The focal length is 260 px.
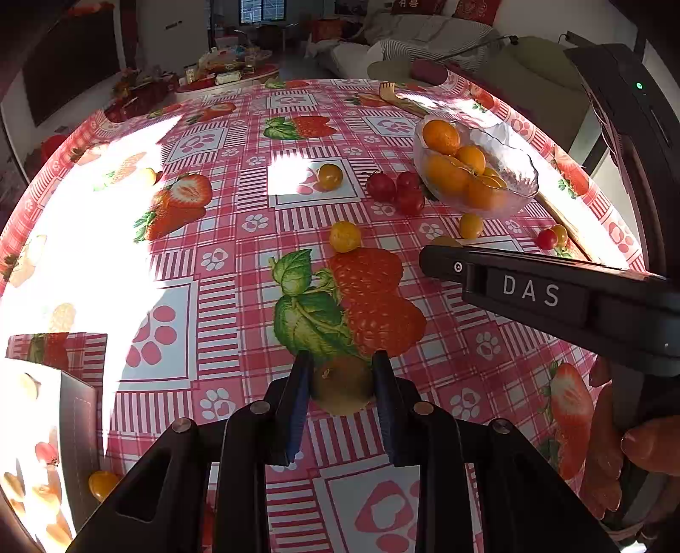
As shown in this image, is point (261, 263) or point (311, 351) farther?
point (261, 263)

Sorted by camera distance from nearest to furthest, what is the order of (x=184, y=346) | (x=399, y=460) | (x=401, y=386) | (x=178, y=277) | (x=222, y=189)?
(x=399, y=460)
(x=401, y=386)
(x=184, y=346)
(x=178, y=277)
(x=222, y=189)

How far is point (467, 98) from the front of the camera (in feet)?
1.233

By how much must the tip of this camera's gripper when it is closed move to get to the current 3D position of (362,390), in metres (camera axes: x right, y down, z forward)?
(0.008, 0.005, -0.031)

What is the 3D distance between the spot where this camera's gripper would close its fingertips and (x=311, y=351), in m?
0.016

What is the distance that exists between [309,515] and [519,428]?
0.403 feet

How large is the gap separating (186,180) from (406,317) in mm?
227

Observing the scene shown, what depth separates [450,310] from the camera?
0.492 ft

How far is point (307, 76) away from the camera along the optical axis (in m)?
1.959

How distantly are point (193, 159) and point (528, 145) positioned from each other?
465 mm

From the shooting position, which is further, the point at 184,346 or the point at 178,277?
the point at 178,277

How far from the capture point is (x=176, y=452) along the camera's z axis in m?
0.049

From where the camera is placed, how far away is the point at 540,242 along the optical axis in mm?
188

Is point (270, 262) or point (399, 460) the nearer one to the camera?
point (399, 460)

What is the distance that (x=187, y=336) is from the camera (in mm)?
128

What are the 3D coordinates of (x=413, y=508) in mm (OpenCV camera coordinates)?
(34, 104, 91)

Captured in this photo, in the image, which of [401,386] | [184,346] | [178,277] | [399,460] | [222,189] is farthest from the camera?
[222,189]

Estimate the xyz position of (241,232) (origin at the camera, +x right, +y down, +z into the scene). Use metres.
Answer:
(-0.070, -0.040, 0.170)

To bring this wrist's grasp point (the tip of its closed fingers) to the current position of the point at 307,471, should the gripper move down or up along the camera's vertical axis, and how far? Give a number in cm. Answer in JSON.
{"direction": "down", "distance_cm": 4.8}

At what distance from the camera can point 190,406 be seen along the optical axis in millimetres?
109

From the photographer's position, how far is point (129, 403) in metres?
0.101

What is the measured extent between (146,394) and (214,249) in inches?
4.05

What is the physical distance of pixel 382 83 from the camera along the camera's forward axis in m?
0.333

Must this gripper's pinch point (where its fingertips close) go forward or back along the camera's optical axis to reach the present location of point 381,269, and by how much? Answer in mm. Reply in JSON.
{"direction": "forward", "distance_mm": 32}

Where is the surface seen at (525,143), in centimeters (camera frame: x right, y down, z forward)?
(28.9, -23.2, 29.2)

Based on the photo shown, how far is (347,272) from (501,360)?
11.0cm

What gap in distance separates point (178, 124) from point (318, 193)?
306 millimetres
